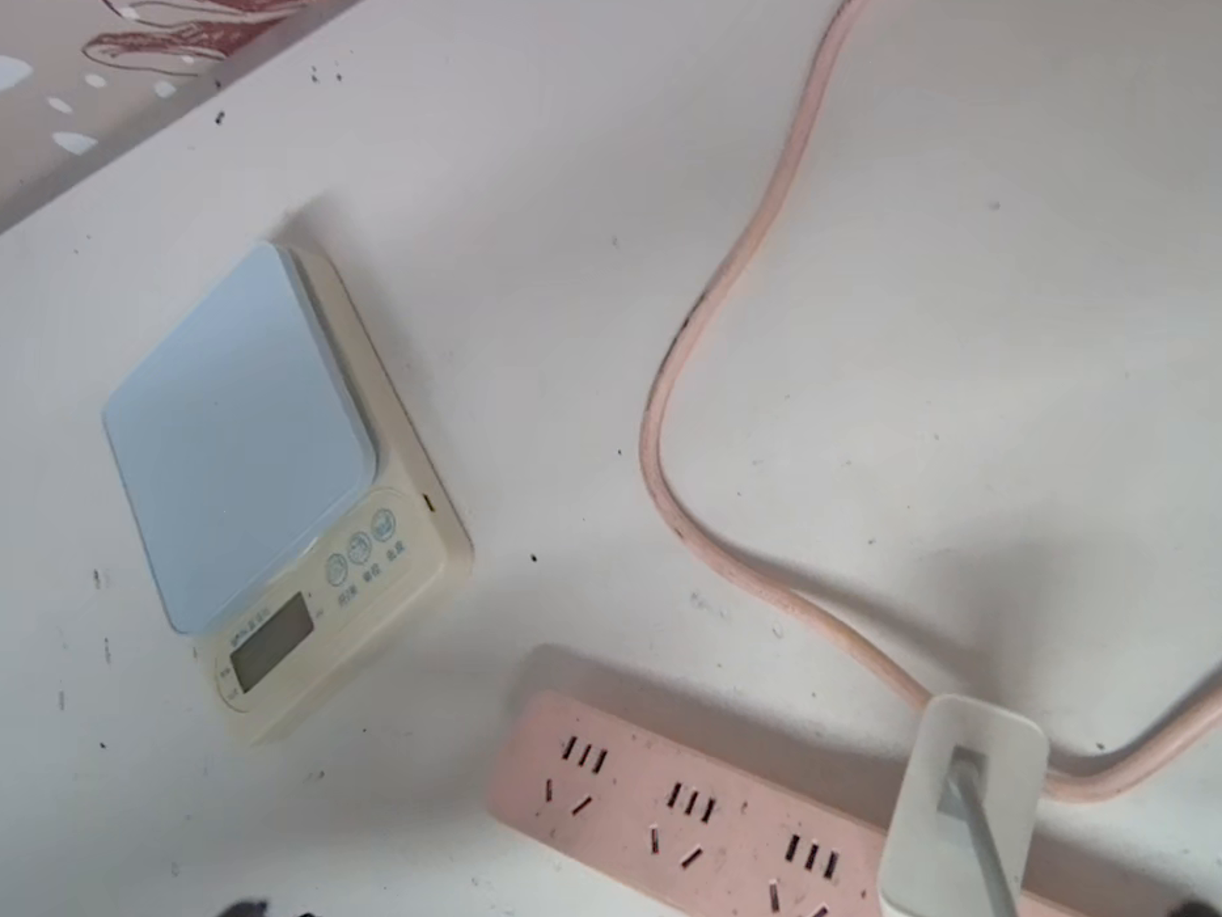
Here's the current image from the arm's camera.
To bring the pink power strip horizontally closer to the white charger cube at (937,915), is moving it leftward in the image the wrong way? Yes.
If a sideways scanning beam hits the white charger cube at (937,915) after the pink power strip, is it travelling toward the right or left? Right.
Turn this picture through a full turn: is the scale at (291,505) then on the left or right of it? Left.
